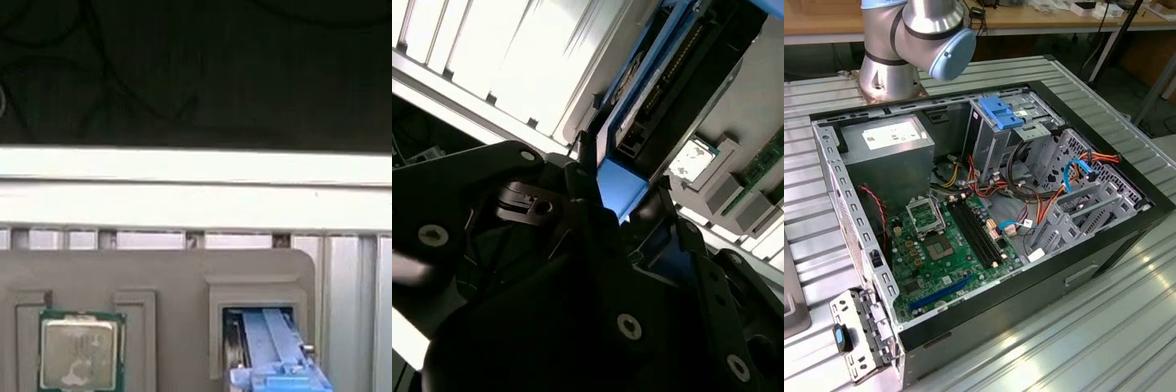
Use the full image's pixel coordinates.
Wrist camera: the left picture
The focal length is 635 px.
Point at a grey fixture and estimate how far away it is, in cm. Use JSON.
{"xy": [165, 277], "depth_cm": 27.9}
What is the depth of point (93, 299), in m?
0.27
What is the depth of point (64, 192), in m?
0.28
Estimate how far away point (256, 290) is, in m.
0.26
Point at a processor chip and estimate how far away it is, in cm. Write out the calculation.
Pixel: (80, 354)
Edges: (38, 352), (121, 356)
Size in the image = √((121 − 38)² + (356 − 352)²) = 83 px
Physical size ≈ 3.5 cm
Depth = focal length × physical size / size in the image = 635 × 3.5 / 83 = 26.8 cm
